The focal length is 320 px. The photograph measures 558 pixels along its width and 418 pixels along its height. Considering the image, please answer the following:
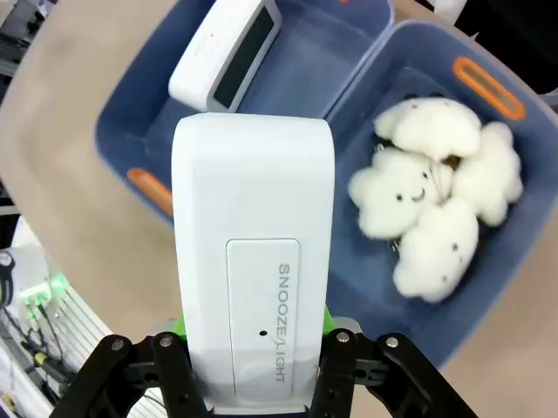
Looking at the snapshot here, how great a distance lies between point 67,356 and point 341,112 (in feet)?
2.723

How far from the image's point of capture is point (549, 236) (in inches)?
10.62

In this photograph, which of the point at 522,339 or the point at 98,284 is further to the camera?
the point at 98,284

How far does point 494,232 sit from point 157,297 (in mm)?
401

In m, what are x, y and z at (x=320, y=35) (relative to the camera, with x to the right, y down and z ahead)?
(0.046, -0.202, 0.314)

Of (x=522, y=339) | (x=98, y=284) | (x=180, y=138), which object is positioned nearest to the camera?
(x=180, y=138)

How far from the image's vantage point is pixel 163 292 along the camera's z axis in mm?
375

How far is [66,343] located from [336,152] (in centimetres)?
76.2

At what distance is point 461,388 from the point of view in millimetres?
298

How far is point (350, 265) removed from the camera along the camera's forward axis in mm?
319

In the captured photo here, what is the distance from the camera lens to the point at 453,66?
239 mm

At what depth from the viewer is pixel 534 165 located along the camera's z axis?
0.236 m

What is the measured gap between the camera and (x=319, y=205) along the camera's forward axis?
87 millimetres

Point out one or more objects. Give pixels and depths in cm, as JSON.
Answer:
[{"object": "plush toys", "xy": [436, 195], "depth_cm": 25.3}]

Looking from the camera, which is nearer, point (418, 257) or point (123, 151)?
point (418, 257)

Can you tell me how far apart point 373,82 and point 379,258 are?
0.173 metres

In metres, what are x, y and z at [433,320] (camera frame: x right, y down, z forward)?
(0.154, 0.106, 0.278)

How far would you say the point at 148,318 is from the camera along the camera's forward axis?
382 mm
